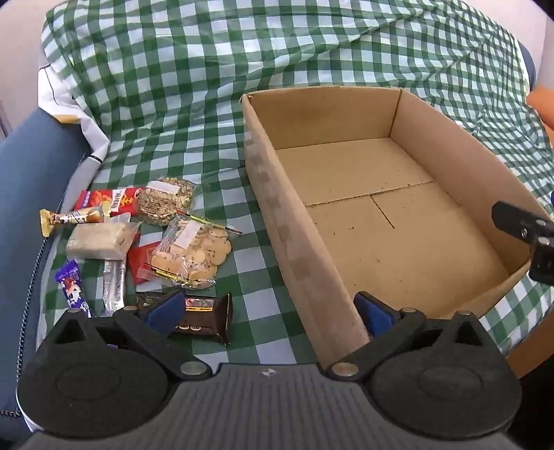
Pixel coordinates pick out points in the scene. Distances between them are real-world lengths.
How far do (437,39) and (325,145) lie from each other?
606 mm

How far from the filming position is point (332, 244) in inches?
11.10

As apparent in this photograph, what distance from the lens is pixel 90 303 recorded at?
0.816ft

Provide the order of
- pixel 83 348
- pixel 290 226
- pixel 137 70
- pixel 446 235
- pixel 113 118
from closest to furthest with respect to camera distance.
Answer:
pixel 83 348 < pixel 290 226 < pixel 446 235 < pixel 137 70 < pixel 113 118

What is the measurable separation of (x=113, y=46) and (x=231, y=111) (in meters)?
0.317

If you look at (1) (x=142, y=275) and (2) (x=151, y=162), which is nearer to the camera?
(1) (x=142, y=275)

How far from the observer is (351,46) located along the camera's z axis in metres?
0.490

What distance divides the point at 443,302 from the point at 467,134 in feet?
0.758

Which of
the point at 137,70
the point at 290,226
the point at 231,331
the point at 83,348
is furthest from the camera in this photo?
the point at 137,70

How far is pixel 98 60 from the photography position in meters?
0.357

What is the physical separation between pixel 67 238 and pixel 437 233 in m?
0.519

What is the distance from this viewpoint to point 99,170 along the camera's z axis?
1.313ft

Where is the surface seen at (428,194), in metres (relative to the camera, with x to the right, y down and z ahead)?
(0.234, -0.054, 0.327)

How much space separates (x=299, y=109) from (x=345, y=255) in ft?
0.734

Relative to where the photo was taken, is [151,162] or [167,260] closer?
[167,260]

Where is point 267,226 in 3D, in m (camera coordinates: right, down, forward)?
(-0.003, -0.005, 0.313)

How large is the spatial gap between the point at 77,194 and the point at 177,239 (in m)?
0.246

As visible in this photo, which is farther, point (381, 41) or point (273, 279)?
point (381, 41)

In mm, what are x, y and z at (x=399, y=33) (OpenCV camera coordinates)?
(348, -533, 471)

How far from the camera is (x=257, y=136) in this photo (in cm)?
25.5

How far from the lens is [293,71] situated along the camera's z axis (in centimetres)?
50.4

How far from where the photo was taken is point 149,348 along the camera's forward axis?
6.3 centimetres

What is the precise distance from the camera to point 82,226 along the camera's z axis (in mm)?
277
